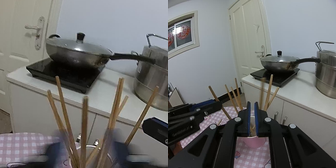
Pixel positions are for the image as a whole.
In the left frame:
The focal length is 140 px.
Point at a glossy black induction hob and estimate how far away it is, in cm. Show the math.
Position in the image: (64, 70)
Opposite edges: (26, 69), (95, 80)
Size in the image = √((95 − 26)² + (80 − 69)²) = 70 px
True size ≈ 27.8 cm
Distance from the camera = focal length × true size / size in the image = 140 × 27.8 / 70 = 55.6 cm
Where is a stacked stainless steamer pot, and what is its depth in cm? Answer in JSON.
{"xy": [165, 80], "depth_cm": 47.9}
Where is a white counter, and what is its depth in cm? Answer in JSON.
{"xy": [109, 91], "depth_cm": 59.0}
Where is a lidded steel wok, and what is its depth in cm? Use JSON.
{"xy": [77, 53], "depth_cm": 50.3}
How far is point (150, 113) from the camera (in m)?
0.505
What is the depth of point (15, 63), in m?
1.075
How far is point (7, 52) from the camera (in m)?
1.053
